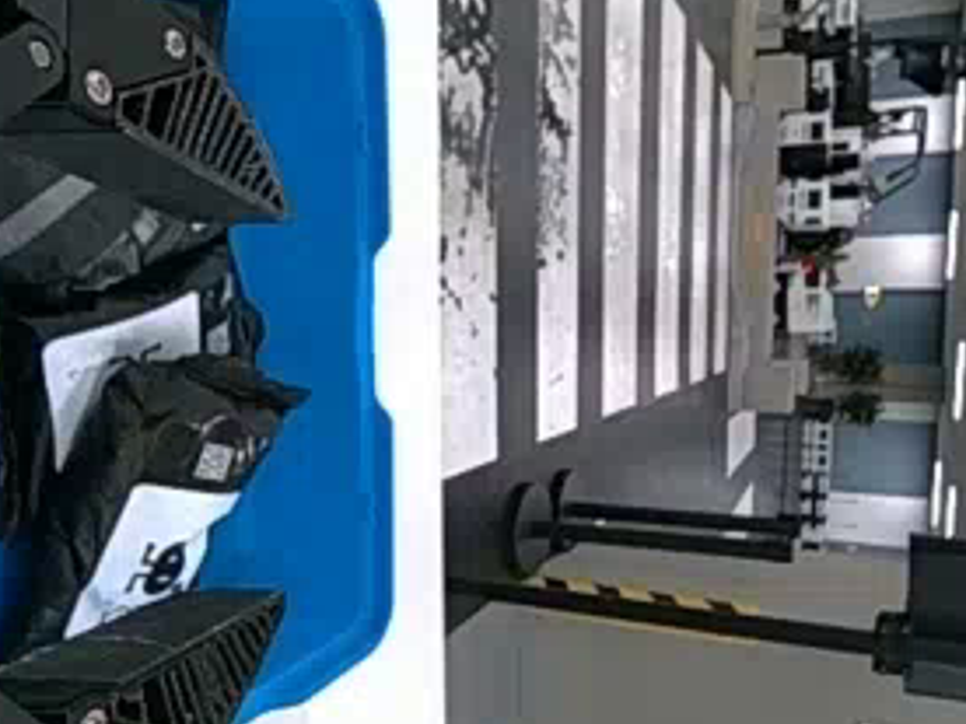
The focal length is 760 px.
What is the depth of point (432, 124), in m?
0.537
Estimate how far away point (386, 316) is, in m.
0.497
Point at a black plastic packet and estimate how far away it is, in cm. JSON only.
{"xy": [180, 428], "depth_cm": 27.1}
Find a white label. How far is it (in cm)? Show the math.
Location: (155, 334)
Edge pixels: (49, 411), (188, 294)
Apparent span = √((188 - 49)² + (411 - 294)²) = 182 px
Real span ≈ 6.4 cm
Depth = focal length · real span / apparent span = 760 · 6.4 / 182 = 26.7 cm
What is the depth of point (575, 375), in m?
3.032
